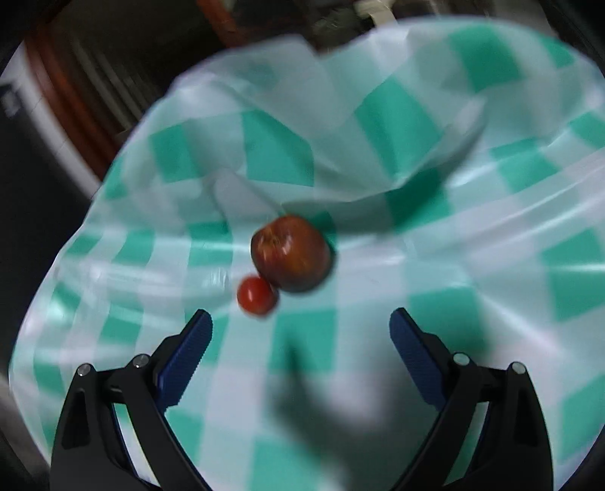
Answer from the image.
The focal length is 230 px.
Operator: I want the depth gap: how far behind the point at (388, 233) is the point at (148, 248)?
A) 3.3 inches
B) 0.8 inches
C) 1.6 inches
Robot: C
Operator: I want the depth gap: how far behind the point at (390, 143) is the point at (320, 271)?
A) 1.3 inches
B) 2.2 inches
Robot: B
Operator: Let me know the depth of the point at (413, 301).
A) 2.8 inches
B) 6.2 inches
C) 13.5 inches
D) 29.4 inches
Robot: B
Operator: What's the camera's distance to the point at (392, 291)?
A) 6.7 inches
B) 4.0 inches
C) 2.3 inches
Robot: A
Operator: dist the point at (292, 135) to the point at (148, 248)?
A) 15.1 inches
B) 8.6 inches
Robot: B
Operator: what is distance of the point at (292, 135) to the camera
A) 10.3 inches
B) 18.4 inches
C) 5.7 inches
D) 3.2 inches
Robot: C
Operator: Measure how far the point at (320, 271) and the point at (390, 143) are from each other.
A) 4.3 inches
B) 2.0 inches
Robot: A
